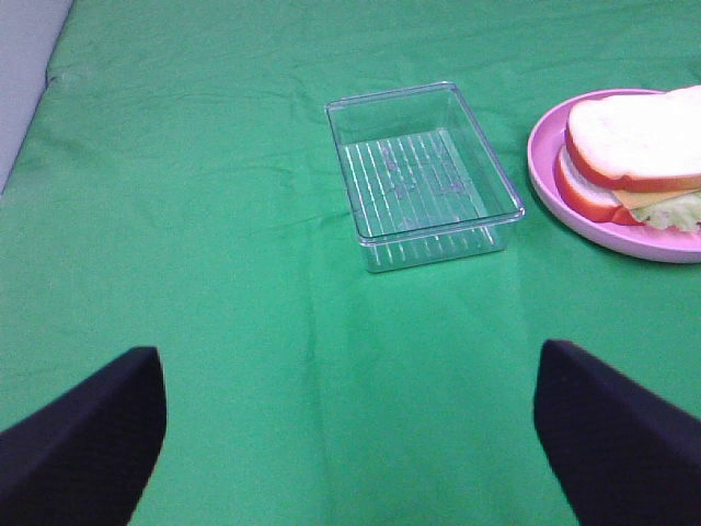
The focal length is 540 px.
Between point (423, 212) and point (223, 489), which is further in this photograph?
point (423, 212)

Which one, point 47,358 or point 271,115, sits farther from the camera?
point 271,115

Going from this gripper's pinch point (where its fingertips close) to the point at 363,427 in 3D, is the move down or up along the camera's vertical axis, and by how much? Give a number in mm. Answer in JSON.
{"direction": "down", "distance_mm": 95}

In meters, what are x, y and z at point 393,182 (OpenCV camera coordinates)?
(0.044, -0.055, 0.521)

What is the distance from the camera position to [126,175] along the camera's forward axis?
1.812 ft

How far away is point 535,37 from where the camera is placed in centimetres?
68.2

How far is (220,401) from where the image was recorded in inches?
15.10

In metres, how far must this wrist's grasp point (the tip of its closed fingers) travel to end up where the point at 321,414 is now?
0.267

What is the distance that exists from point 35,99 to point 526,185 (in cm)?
56.9

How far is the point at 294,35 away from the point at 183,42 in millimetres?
149

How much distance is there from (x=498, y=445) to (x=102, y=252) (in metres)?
0.364

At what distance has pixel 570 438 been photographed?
0.106m

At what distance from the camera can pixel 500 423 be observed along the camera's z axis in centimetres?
36.1

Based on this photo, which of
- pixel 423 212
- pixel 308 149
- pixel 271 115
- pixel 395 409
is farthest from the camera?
pixel 271 115

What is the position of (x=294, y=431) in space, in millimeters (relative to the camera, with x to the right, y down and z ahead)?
(-37, 129, 366)

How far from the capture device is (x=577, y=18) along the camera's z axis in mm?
706

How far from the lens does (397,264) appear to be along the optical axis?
1.457ft

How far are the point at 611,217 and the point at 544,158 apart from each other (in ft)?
0.284

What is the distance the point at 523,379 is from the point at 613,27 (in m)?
0.520

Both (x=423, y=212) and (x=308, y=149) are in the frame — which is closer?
(x=423, y=212)

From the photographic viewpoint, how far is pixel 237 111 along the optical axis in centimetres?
61.6

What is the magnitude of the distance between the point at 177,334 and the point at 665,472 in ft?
1.281

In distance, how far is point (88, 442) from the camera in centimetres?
8.8

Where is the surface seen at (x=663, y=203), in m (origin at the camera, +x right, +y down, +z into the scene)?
(0.258, -0.029, 0.447)

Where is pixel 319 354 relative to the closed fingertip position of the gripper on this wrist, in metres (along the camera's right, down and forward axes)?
(-0.022, 0.054, 0.282)

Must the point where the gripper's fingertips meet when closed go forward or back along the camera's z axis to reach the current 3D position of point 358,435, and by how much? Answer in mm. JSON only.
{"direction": "forward", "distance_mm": 240}

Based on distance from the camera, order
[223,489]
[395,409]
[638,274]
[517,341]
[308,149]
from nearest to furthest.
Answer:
[223,489] < [395,409] < [517,341] < [638,274] < [308,149]
